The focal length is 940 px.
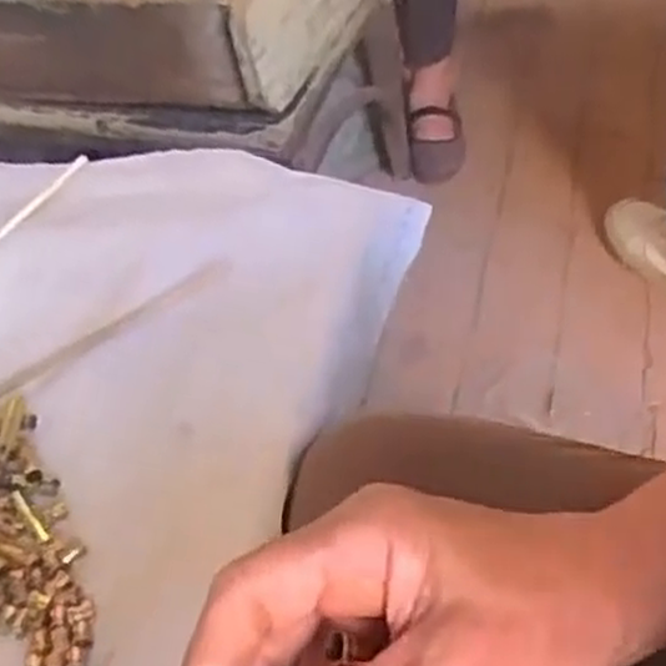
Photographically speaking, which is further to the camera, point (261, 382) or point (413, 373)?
point (413, 373)

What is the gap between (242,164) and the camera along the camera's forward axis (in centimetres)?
67.4

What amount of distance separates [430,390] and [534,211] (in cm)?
35.6

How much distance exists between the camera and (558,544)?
0.270 meters

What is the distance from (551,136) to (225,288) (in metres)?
1.071

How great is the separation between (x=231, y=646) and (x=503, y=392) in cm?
110.2

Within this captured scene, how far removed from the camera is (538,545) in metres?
0.266

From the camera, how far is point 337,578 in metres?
0.253

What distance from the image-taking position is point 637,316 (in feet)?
4.027

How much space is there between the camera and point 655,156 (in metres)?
1.445

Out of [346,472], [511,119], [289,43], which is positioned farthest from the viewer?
[511,119]

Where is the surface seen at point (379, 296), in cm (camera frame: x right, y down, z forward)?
(2.9, -2.2, 56.8)

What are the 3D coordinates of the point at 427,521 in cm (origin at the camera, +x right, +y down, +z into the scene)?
(2.6, 5.2, 26.2)

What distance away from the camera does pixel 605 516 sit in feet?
0.940

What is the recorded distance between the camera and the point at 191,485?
46.2 centimetres

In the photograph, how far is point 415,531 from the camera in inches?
10.15

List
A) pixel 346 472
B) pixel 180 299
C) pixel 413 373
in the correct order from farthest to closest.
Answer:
pixel 413 373 > pixel 180 299 > pixel 346 472

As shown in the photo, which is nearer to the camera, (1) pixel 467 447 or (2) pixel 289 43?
(1) pixel 467 447

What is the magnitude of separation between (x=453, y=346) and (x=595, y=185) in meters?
0.380

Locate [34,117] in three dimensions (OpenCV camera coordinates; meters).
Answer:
(-0.323, -0.234, 1.044)

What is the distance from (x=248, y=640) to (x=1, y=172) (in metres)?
0.581

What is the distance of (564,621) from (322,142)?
108.8 cm
